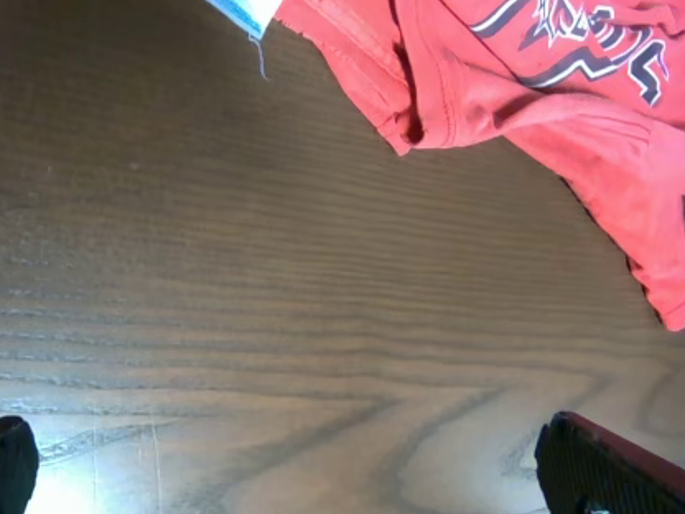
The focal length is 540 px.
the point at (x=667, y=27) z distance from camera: 39 centimeters
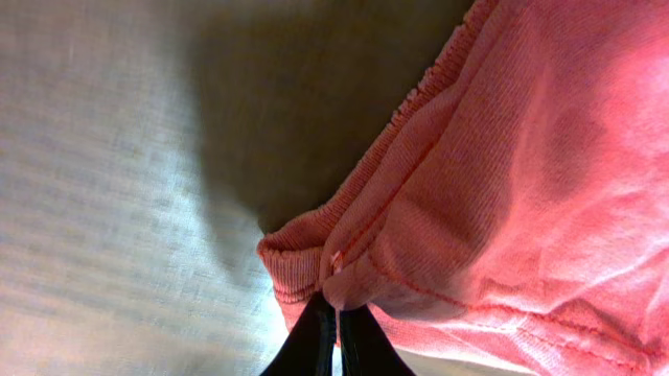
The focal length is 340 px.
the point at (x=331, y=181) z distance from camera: 9 centimeters
